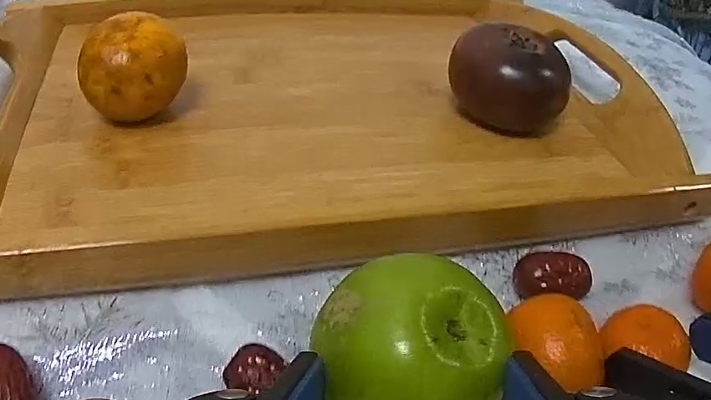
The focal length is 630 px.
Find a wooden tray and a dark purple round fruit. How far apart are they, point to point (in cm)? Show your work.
Wooden tray: at (316, 141), depth ≈ 28.7 cm
Dark purple round fruit: at (511, 80), depth ≈ 29.8 cm
Offset in the image plane ≈ 9.8 cm
Depth offset = 29.8 - 28.7 = 1.1 cm
Distance = √(offset in the image plane² + depth offset²) = √(9.8² + 1.1²) = 9.9 cm
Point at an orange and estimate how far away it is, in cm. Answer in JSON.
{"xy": [548, 326], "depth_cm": 18.5}
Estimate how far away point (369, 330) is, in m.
0.141
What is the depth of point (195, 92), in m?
0.305
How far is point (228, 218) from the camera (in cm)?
20.6
